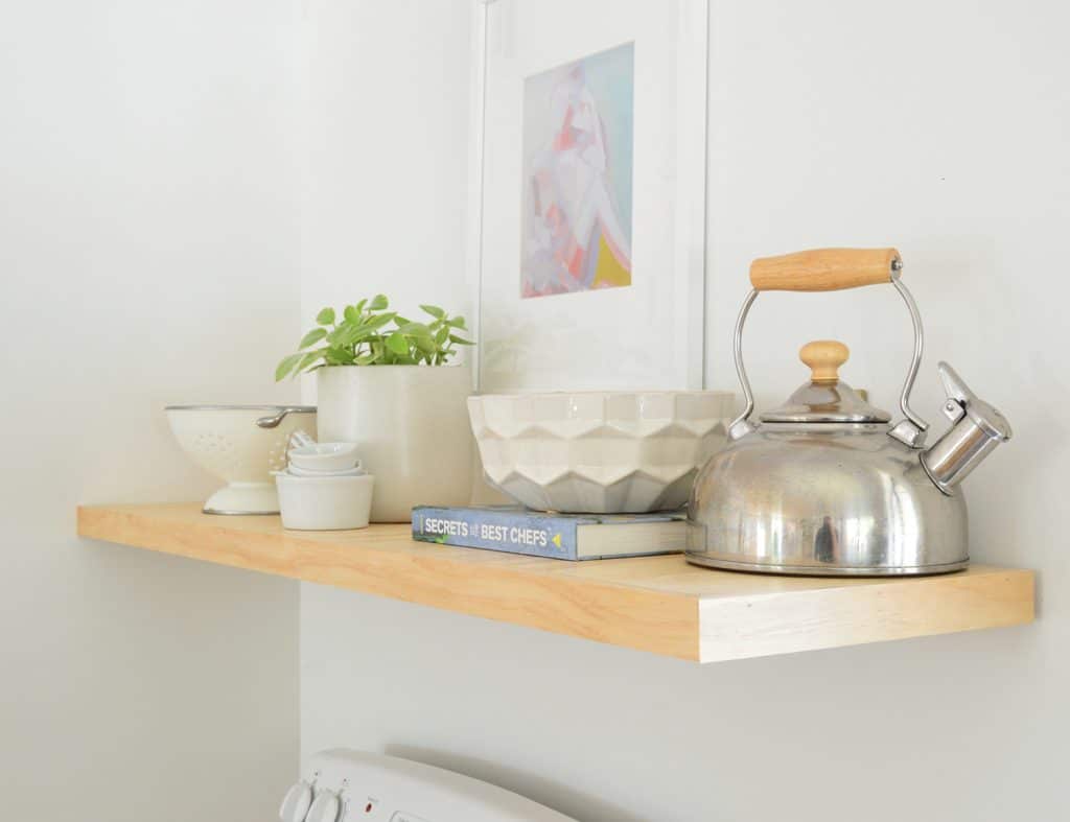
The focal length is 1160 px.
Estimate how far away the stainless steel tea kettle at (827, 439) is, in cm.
78.4
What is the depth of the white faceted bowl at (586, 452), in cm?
95.8
